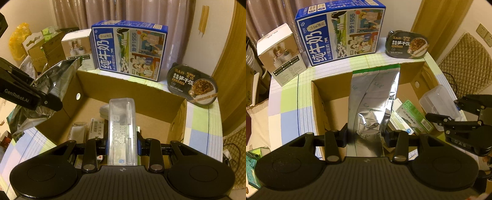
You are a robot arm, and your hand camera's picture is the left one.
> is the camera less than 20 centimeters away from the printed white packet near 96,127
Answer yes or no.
no
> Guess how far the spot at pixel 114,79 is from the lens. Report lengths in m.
0.295 meters
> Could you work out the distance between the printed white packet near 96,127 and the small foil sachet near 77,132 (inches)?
2.2 inches
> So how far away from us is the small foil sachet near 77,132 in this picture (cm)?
29.9 centimeters
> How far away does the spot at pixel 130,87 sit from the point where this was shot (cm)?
29.4 centimeters
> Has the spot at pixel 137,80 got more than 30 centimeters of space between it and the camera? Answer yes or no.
yes
